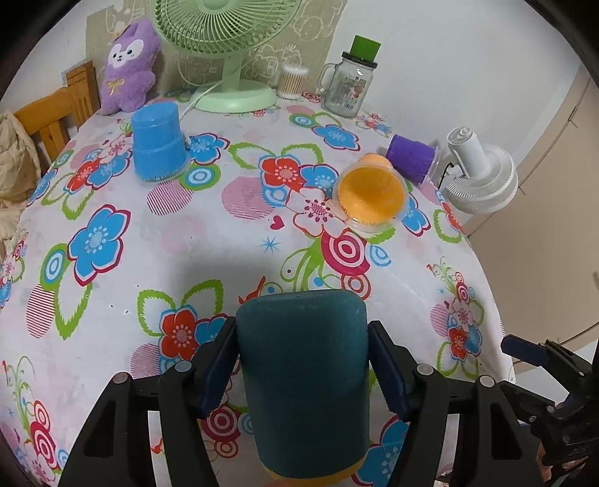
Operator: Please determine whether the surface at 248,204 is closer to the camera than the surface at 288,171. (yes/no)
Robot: Yes
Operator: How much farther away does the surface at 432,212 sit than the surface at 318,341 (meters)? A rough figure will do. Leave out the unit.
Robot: 0.22
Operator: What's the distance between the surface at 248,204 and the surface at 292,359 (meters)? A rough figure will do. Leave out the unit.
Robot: 0.18
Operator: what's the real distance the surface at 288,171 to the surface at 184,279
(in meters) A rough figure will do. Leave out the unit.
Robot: 0.18
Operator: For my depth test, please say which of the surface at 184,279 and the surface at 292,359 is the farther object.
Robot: surface at 184,279
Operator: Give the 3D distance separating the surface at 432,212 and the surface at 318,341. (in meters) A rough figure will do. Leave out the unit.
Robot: 0.31
